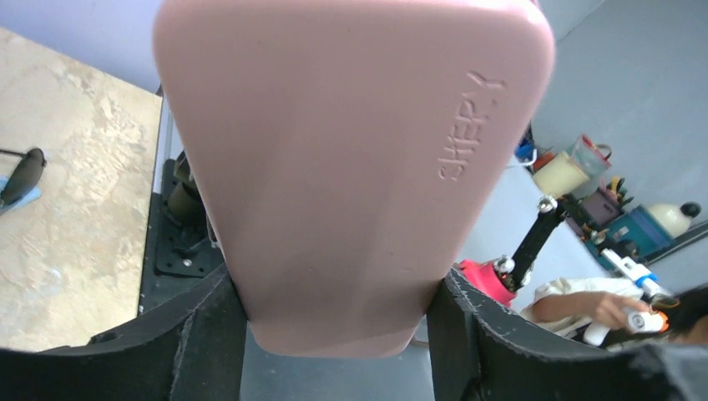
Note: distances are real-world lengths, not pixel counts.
> Please give distance of the point at column 62, row 267 from the point at column 650, row 124. No need to be exact.
approximately 9 feet
> Please give distance of the point at column 585, row 132 from the point at column 649, row 138. No need to be exact.
approximately 1 foot
> Please give distance of the point at column 295, row 254 from the point at column 684, row 127. No need to be exact.
approximately 9 feet
> How far away does the point at column 650, row 124 sit from the point where this was shot? No need to be exact.
approximately 7 feet
> Looking at this photo, what's the depth of the point at column 684, row 127? No need to be exact.
approximately 7 feet
> From the camera's viewpoint, is the point at column 62, row 267 closer in than the point at column 585, row 132? True or false?
true
> Check which of the point at column 601, row 113 and the point at column 295, row 254 is farther from the camera.
the point at column 601, row 113
> Estimate how far from the lens the point at column 649, row 138 is. No need to be exact.
approximately 7 feet
